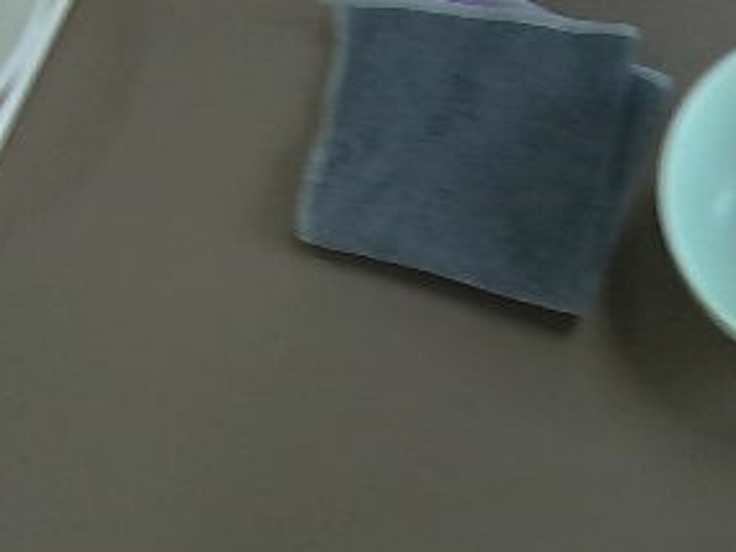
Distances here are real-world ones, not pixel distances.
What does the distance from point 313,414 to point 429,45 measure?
0.530ft

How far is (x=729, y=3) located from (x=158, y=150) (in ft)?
0.823

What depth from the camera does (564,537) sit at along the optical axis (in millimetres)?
448

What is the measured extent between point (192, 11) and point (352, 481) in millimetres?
215

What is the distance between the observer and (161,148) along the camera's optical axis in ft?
1.678

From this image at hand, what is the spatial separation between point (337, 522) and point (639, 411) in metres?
0.127

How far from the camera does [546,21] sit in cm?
51.6

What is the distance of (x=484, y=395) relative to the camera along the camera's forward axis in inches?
18.36

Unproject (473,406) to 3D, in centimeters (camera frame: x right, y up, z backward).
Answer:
(4.2, -5.1, -46.6)

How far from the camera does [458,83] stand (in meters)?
0.499

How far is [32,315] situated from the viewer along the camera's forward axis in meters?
0.495

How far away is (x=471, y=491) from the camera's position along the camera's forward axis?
457 mm

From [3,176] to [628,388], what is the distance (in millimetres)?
276

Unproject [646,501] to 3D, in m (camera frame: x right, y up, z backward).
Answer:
(0.107, -0.087, -0.448)

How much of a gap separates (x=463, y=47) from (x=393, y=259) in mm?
93

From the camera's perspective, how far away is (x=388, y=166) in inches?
19.36

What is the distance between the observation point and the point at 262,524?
46.2 cm

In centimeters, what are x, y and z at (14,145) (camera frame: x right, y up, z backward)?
(-15.0, 5.5, -52.7)
